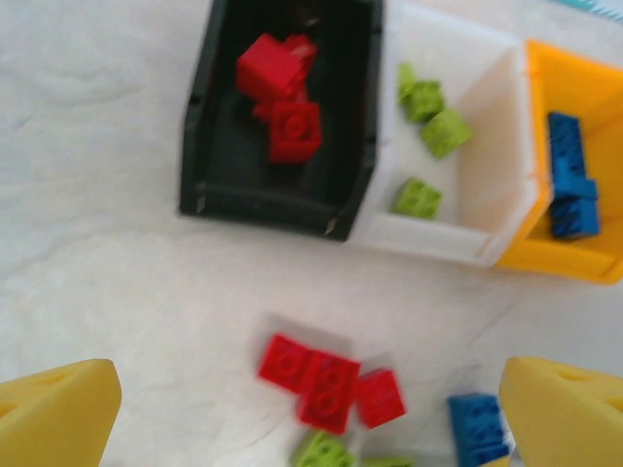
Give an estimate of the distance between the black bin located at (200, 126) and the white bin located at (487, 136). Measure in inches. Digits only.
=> 9
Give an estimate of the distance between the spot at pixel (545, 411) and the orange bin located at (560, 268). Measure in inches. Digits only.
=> 11
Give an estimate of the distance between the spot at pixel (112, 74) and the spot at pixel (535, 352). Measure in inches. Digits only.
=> 16
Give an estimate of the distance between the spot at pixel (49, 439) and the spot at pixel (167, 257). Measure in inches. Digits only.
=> 8
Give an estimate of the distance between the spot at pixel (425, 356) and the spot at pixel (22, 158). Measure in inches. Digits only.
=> 13
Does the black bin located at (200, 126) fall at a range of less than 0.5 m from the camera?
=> yep
